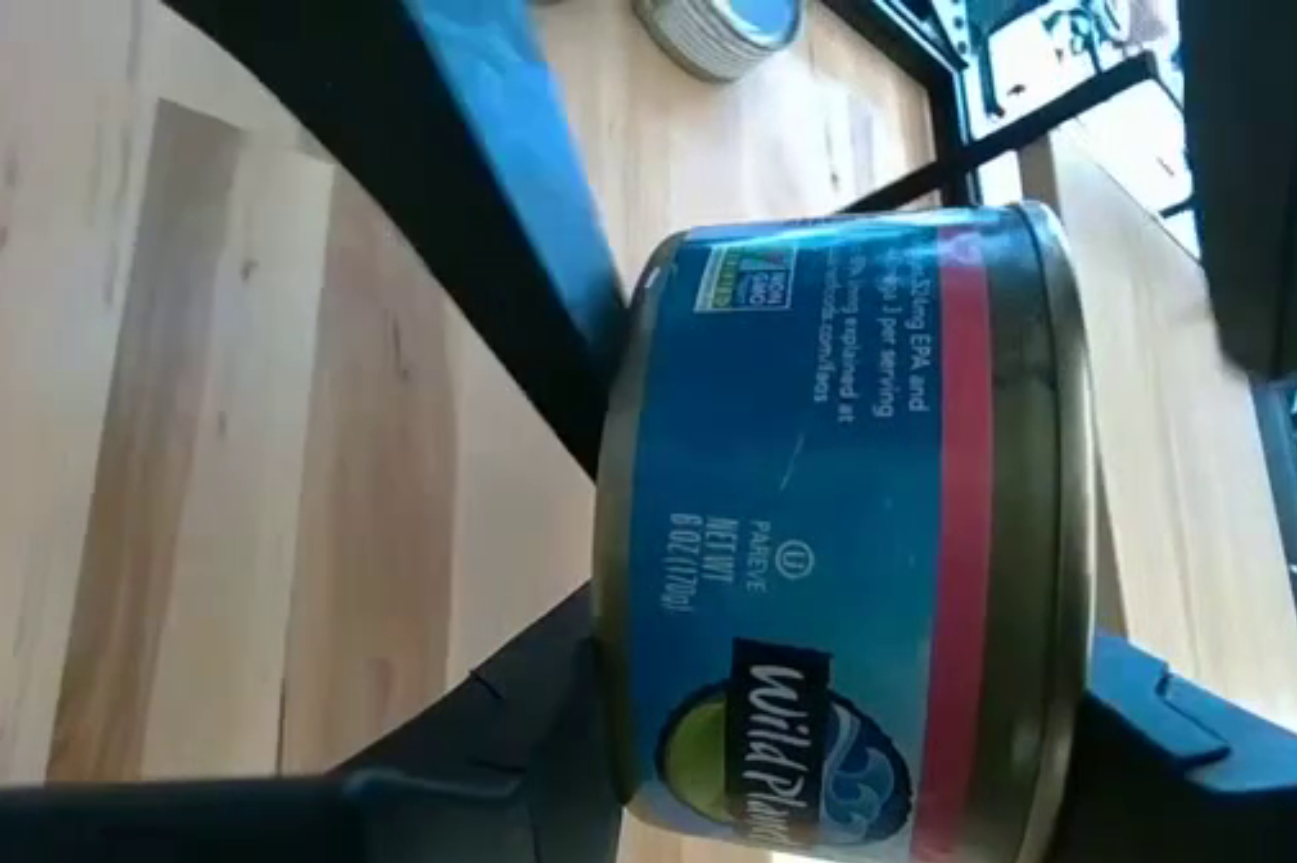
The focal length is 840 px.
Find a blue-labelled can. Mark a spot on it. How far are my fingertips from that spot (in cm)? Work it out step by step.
Where the fingertips would meet: at (808, 606), depth ~ 10.9 cm
Blue-labelled can: at (846, 479), depth ~ 7.3 cm
Forward = object depth - fingertip depth = 7.3 - 10.9 = -3.6 cm
Right of the fingertips ~ 0.0 cm
Down from the fingertips ~ -1.7 cm
Distance = sqrt(forward**2 + right**2 + down**2) = sqrt((-3.6)**2 + 0.0**2 + (-1.7)**2) = 4.0 cm
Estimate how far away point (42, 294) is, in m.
0.188
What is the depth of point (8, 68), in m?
0.193
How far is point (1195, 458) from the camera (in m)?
0.298
